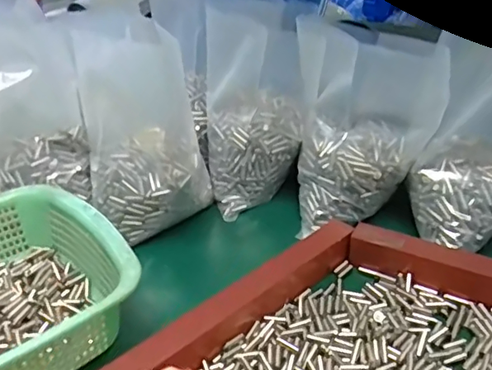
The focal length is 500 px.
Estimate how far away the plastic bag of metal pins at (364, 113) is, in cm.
53.7
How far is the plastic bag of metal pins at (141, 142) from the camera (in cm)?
53.1
